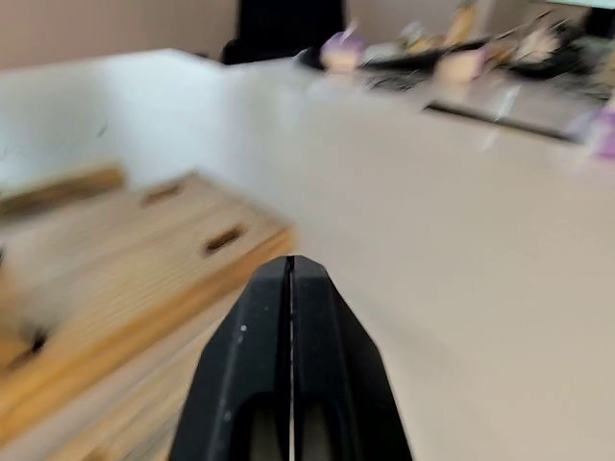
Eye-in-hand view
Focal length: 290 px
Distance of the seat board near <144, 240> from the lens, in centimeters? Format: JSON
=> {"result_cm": 21}
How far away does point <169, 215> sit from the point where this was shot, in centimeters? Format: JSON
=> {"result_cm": 23}
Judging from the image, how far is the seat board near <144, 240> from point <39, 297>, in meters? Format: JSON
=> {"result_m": 0.07}
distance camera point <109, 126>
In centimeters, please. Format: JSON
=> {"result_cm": 41}
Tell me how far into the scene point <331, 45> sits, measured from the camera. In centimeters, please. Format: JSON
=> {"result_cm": 75}
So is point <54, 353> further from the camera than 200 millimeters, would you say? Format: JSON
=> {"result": false}
